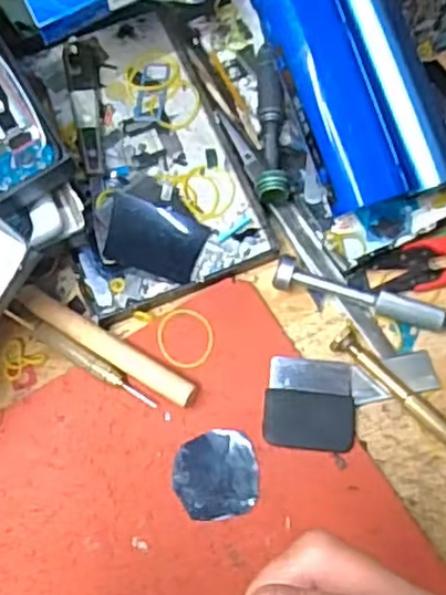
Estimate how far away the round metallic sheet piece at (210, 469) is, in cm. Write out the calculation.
Opposite edges: (217, 429), (216, 520)
Real span ≈ 4.1 cm
Span in pixels = √((217 − 216)² + (520 − 429)²) = 91 px
Focal length ≈ 740 px
Distance from the camera = focal length × real span ÷ span in pixels = 740 × 4.1 ÷ 91 = 33.3 cm
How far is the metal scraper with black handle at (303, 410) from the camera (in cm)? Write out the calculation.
Opposite edges: (310, 359), (310, 450)
Real span ≈ 4.1 cm
Span in pixels = 450 − 359 = 91 px
Distance from the camera = focal length × real span ÷ span in pixels = 740 × 4.1 ÷ 91 = 33.3 cm
